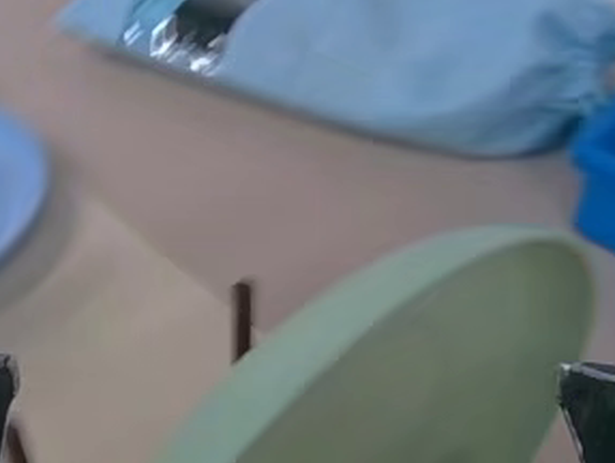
<question>Could you estimate how far point 131,294 is from the camera? Report lengths in millimetres.</question>
<answer>416</answer>
<question>Tell me how far into the scene point 373,86 sits, measured from the camera. Report lengths in millimetres.</question>
<answer>517</answer>
<question>Please tell me whether point 271,436 or point 468,196 is farther from the camera.</question>
<answer>point 468,196</answer>
